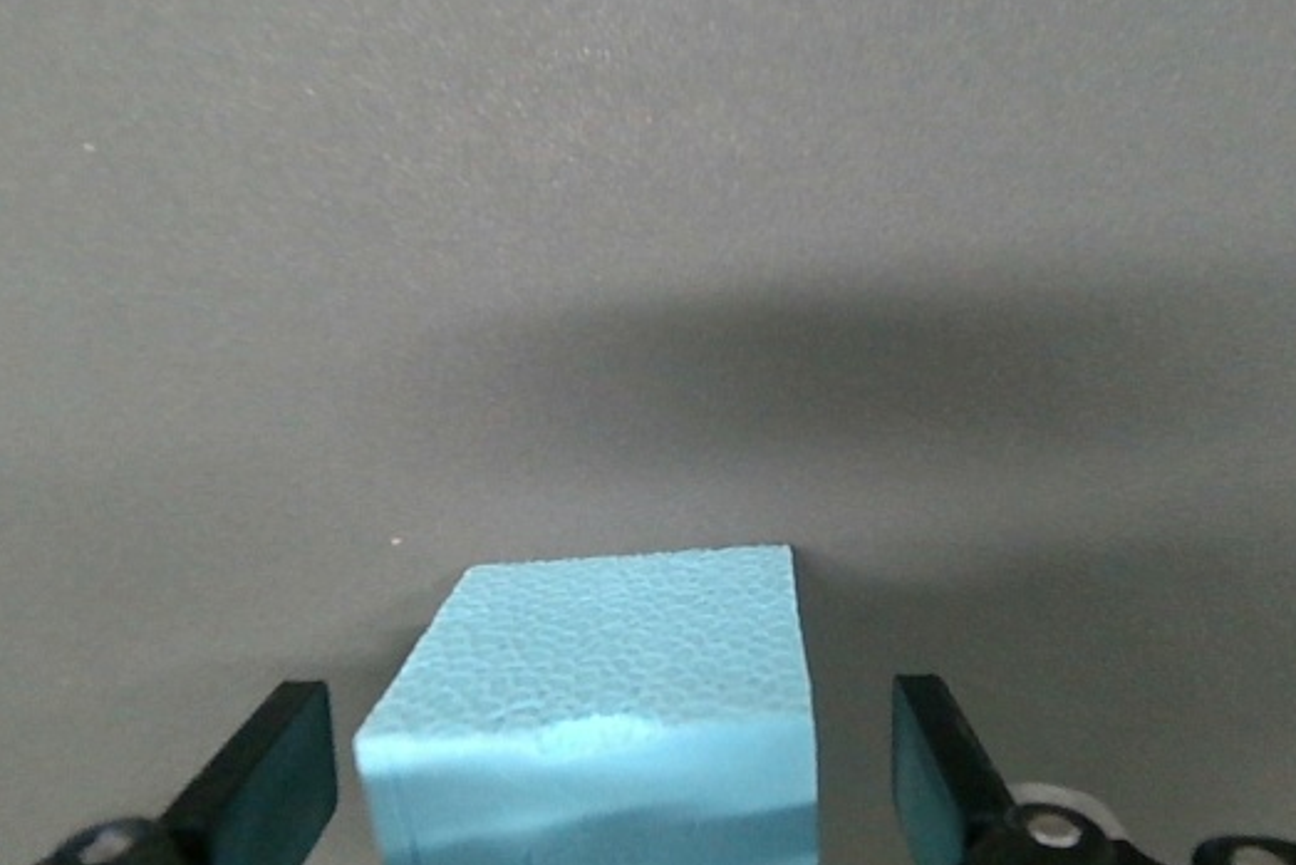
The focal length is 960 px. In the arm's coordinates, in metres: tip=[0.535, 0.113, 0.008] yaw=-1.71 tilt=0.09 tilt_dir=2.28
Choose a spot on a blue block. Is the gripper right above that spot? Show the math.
Blue block: at (588, 757)
Going straight down, the gripper lands at: (616, 740)
Error right in the picture ≈ 0.004 m
Error up in the picture ≈ 0.025 m
Picture right, in the arm's axes = (cos(yaw), sin(yaw)) = (cos(-1.71), sin(-1.71)) = (-0.139, -0.990)
Picture up, in the arm's axes = (-sin(yaw), cos(yaw)) = (0.990, -0.139)
Move = error right · picture right + error up · picture up = 0.004 · (-0.139, -0.990) + 0.025 · (0.990, -0.139) = (0.024, -0.007) m
New position = tip + move = (0.535, 0.113) + (0.024, -0.007) = (0.559, 0.106) m
Distance to move = √(0.024² + (-0.007)²) = 0.025 m
Lined up (within 0.02 m)? 0.025 ≥ 0.02, so no
